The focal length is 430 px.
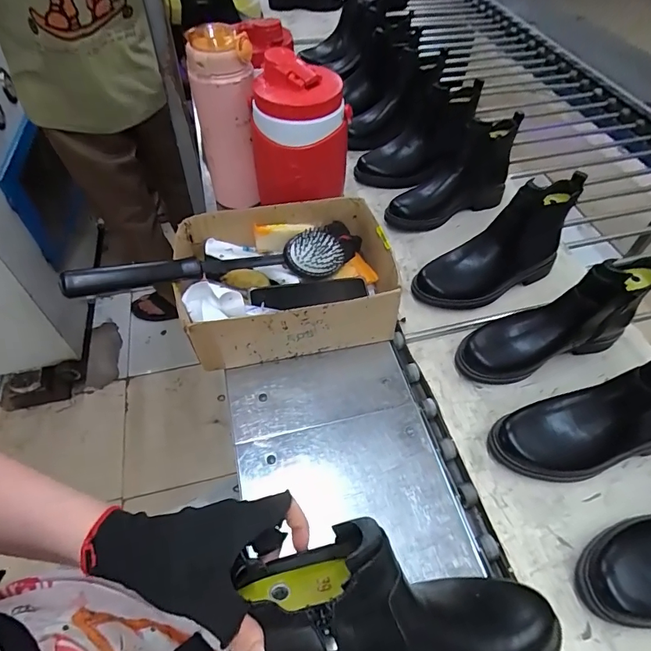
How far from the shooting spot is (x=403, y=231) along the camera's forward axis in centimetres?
77.7

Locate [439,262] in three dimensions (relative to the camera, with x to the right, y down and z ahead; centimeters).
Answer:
(18.0, -9.9, 68.3)

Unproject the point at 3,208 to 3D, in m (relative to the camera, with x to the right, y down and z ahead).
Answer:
(-0.799, -0.291, 1.075)

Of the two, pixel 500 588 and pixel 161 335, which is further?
pixel 161 335

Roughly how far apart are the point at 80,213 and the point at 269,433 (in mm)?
1060

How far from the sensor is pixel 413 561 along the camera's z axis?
442mm

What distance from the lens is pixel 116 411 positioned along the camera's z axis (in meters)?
1.359

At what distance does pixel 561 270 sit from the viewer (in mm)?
743

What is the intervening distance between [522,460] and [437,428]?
0.108 m

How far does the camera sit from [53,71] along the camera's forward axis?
0.887 meters

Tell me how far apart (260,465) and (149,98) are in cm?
92.2

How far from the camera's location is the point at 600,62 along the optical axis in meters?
1.534

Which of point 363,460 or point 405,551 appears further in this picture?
point 363,460

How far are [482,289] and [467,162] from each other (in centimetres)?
23.2

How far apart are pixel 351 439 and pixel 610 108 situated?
3.604 feet

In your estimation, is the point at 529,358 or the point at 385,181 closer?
the point at 529,358

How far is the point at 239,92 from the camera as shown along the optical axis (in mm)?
623

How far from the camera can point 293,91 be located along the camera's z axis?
57.7cm

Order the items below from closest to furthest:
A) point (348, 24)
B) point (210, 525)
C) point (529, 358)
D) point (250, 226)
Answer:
point (210, 525)
point (529, 358)
point (250, 226)
point (348, 24)

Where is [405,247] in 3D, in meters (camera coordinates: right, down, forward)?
(0.141, -0.138, 0.766)

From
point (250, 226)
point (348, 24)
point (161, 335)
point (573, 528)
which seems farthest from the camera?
point (161, 335)

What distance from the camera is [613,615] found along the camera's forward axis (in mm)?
422

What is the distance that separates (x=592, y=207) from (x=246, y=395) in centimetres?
74.6
